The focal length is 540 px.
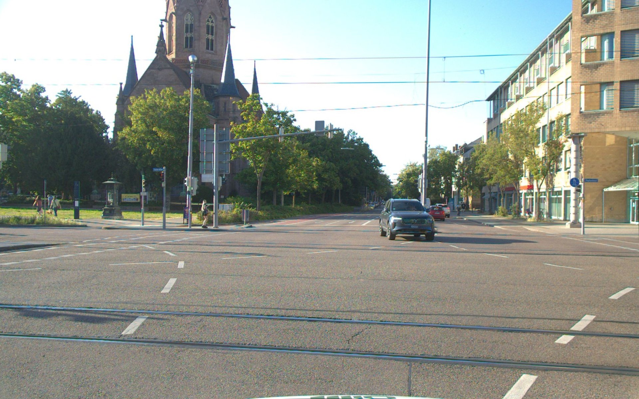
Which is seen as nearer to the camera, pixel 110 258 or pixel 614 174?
pixel 110 258

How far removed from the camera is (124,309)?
7.59 meters

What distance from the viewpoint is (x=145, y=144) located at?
240 feet

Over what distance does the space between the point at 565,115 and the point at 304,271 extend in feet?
145

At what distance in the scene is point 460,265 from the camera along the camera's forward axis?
12.9 m

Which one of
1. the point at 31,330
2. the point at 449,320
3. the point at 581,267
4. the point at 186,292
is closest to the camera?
the point at 31,330

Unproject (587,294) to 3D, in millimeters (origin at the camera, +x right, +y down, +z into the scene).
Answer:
(4285, 1534, 8778)

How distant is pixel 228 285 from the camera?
942 centimetres

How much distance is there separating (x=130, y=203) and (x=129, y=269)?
2536 inches

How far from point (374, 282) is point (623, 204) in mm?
47808

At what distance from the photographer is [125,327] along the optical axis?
641cm

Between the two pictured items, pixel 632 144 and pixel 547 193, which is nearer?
pixel 632 144

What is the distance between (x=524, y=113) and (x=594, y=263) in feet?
166

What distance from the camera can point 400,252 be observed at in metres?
16.6

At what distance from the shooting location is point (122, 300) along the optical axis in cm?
809

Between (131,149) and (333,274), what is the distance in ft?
196

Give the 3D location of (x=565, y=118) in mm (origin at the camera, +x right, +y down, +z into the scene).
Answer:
(22293, -6906, 49738)

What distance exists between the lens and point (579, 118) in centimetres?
4086

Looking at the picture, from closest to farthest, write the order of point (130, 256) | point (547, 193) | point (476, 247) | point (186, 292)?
point (186, 292)
point (130, 256)
point (476, 247)
point (547, 193)

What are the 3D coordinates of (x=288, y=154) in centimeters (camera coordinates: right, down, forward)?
(-428, -466, 6338)

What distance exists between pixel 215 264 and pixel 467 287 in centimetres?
603

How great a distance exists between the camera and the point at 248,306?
7.76 meters

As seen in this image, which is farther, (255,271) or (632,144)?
(632,144)
